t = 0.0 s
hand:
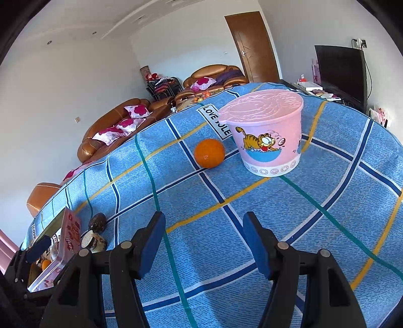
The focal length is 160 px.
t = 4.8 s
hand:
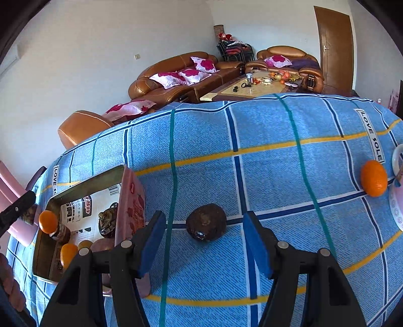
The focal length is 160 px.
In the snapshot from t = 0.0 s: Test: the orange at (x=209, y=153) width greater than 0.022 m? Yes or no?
yes
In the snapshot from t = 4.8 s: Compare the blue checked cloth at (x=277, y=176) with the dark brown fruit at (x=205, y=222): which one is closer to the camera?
the dark brown fruit
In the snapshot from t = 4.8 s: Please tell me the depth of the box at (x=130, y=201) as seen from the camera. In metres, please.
0.149 m
